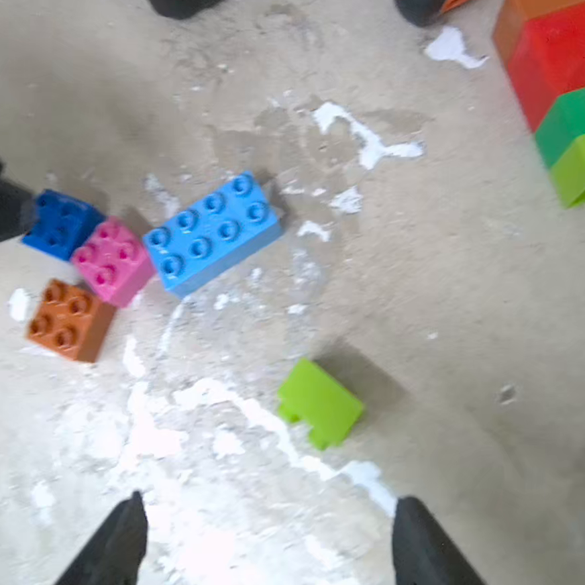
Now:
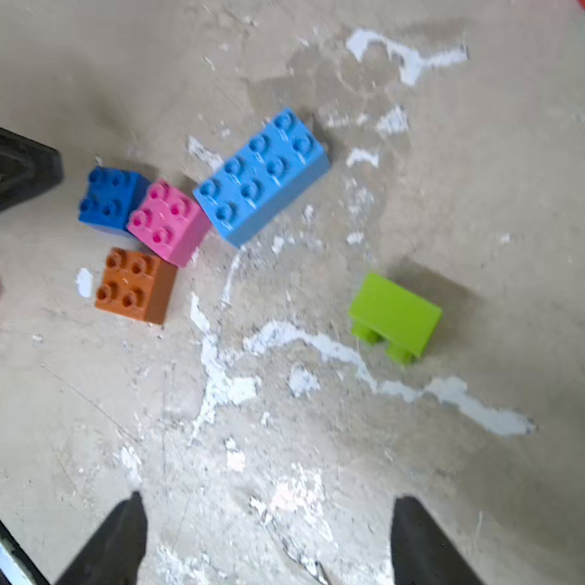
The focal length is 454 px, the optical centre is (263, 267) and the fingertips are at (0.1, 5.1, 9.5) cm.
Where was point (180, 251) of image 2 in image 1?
[122, 293]
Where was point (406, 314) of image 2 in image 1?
[331, 405]
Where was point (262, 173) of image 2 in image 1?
[214, 233]
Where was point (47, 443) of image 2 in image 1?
out of view
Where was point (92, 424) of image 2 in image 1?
[7, 456]
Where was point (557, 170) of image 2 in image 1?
[486, 279]
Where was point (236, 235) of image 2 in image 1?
[180, 289]
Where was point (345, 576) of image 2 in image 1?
out of view
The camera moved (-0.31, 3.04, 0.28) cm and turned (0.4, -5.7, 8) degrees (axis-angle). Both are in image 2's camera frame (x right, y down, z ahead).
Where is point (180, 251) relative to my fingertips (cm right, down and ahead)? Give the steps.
In image 1: (122, 293)
Lens distortion: small
Without the rotation = (122, 293) rotated by (-0.4, 5.7, -8) degrees = (175, 311)
Disparity in y = 311 − 251 = 60 px
Pixels from centre = 311 − 267 = 44 px
Depth = (focal length × move down − pixels from centre × move ahead) ÷ disparity = (454 × 3.04 − 44 × 0.28) ÷ 60 = (1380.16 − 12.32) ÷ 60 = 1367.84 ÷ 60 = 22.8 cm
Right of the camera = (x − centre x) × depth ÷ focal length = (180 − 263) × 22.8 ÷ 454 = -4.2 cm
Down from the camera = (y − centre y) × depth ÷ focal length = (251 − 267) × 22.8 ÷ 454 = -0.8 cm
From the fingertips = (right, down, depth) − fingertips = (-4.2, -0.8, 22.8) − (0.1, 5.1, 9.5) = (-4.3, -5.9, 13.3) cm
Between the fingers? no
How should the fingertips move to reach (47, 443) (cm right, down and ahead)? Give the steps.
In image 1: out of view, so can't triangulate
Estimated depth ≈ 25.2 cm
Right of the camera ≈ -12.0 cm
Down from the camera ≈ 9.1 cm
From the fingertips = (right, down, depth) − fingertips = (-12.0, 9.1, 25.2) − (0.1, 5.1, 9.5) = (-12.1, 4.0, 15.7) cm
Between the fingers? no
